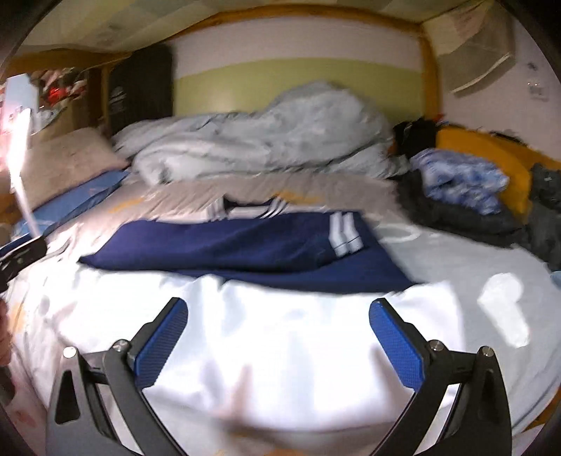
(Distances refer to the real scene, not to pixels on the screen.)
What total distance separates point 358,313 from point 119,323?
0.907ft

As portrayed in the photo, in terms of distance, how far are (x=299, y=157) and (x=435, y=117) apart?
36.35 inches

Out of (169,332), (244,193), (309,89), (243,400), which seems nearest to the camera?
(169,332)

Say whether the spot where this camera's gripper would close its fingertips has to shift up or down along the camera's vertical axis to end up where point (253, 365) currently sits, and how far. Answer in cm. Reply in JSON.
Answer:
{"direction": "down", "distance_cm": 7.5}

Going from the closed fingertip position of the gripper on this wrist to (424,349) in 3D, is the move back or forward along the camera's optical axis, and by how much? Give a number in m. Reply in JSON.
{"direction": "back", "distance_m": 0.068}

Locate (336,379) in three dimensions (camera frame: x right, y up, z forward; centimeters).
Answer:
(4.6, -11.6, 14.2)

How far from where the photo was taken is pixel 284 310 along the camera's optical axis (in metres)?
0.214

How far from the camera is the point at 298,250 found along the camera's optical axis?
0.995 ft

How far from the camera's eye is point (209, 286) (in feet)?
0.781

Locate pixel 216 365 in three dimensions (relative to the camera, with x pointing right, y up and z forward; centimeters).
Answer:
(-5.6, -11.6, 16.3)

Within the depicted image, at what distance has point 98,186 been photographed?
702 mm

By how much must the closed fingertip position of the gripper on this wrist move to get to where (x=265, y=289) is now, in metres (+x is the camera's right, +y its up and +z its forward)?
(-0.016, -0.023, 0.107)

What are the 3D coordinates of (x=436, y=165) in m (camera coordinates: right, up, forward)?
(0.284, 0.128, 0.295)

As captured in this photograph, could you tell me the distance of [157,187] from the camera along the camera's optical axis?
2.399ft

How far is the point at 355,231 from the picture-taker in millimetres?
320

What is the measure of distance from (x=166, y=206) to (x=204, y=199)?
123 millimetres

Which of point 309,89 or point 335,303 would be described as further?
point 309,89

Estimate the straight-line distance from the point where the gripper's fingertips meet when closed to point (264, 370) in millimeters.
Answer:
82

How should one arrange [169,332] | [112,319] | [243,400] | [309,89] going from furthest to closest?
[309,89] → [112,319] → [243,400] → [169,332]

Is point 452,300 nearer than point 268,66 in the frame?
Yes

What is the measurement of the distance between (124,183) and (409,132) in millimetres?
1382

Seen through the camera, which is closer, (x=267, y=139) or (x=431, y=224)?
(x=431, y=224)

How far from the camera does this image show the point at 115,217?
20.60 inches

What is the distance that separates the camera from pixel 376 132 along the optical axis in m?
0.639

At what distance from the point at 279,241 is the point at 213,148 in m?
0.543

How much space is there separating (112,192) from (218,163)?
0.591m

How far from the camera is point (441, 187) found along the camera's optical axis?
300 mm
